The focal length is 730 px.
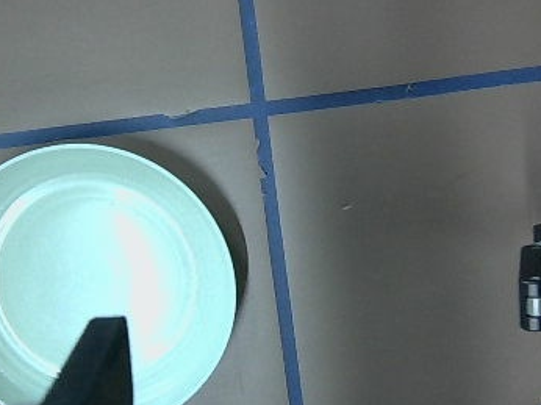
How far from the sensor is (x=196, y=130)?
0.487 metres

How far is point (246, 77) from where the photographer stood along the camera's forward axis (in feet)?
1.569

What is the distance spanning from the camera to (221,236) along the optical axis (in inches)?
18.84

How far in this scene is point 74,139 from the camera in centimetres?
49.2

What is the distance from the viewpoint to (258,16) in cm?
47.0

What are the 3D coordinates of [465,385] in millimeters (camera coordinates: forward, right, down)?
(516, 136, 128)

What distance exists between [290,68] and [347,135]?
0.193ft

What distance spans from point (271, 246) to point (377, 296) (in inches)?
3.19

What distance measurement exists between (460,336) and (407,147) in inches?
5.44

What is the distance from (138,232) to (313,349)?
146mm

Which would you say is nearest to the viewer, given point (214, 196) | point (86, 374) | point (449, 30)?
point (86, 374)

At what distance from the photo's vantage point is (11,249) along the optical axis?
0.503m

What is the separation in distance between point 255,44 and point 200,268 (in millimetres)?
153

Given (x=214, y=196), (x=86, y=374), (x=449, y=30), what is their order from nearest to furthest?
(x=86, y=374), (x=449, y=30), (x=214, y=196)

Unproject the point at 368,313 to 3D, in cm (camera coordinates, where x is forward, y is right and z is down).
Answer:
(50.9, 6.8, 7.6)

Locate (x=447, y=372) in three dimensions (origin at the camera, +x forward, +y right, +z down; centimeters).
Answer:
(51.5, 12.4, 11.9)

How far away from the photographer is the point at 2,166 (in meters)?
0.477

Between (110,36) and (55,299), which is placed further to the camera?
(55,299)

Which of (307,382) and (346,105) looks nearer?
(346,105)

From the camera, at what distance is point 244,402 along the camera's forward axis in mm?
526

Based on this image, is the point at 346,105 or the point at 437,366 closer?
the point at 346,105

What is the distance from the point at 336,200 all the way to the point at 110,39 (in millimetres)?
184

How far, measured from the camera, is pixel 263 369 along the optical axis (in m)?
0.521
